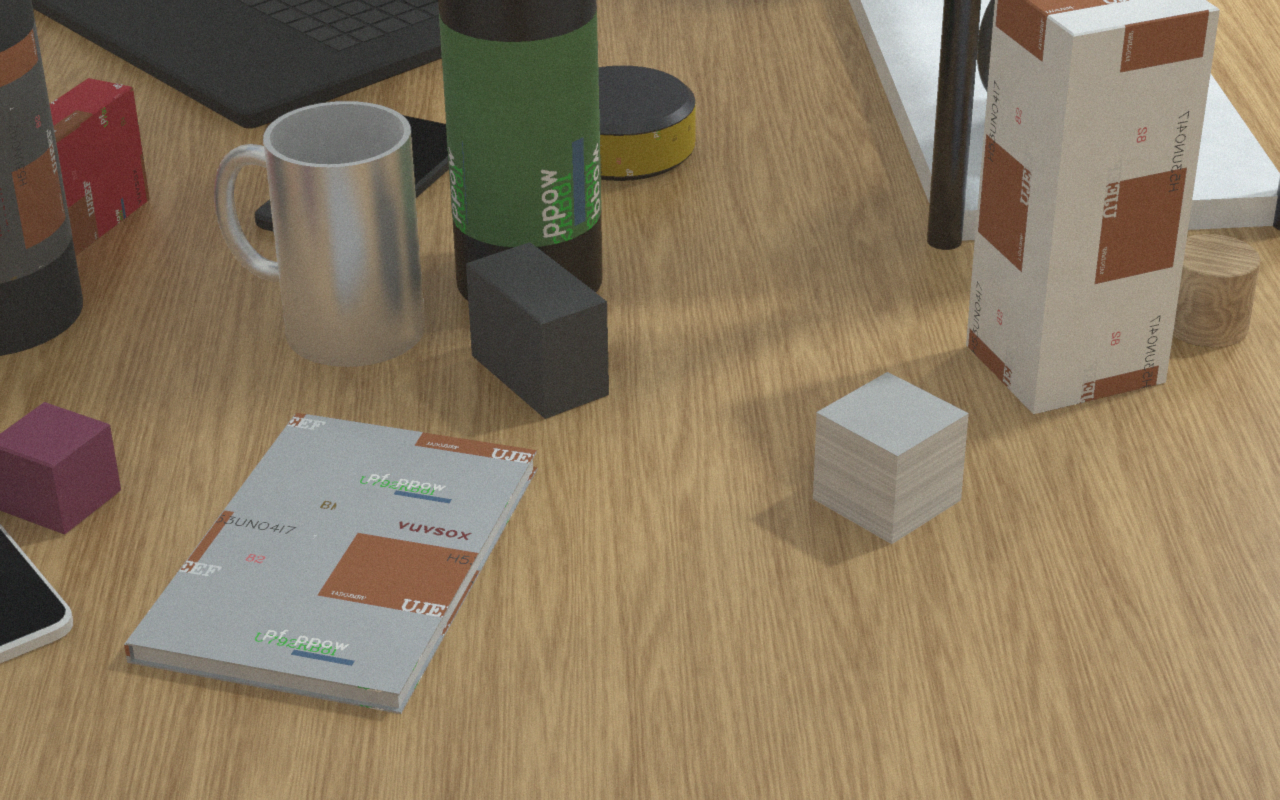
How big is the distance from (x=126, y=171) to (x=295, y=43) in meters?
0.207

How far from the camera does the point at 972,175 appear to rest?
1197mm

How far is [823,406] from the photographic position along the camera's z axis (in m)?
1.041

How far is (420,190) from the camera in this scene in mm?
1218

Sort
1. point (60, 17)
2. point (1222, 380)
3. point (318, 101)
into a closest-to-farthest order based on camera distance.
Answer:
point (1222, 380) < point (318, 101) < point (60, 17)

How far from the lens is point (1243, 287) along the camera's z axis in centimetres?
106.6

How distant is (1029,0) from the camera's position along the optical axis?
0.958 m

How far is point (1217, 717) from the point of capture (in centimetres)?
85.7

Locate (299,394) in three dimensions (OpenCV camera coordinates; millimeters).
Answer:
(-163, -3, 1055)

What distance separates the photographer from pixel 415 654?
2.876 ft

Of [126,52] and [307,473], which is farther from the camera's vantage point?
[126,52]

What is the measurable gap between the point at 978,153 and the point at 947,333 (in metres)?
0.164

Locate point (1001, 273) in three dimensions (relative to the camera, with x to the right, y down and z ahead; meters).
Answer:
(0.170, -0.059, 1.033)

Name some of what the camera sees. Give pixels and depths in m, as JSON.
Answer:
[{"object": "cylinder", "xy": [1216, 291], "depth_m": 1.064}, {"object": "mug", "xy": [336, 230], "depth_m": 1.033}]

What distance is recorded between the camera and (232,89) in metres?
1.310

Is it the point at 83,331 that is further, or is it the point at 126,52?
the point at 126,52

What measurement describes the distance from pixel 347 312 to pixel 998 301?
31.0cm

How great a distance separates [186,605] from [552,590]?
0.151 meters
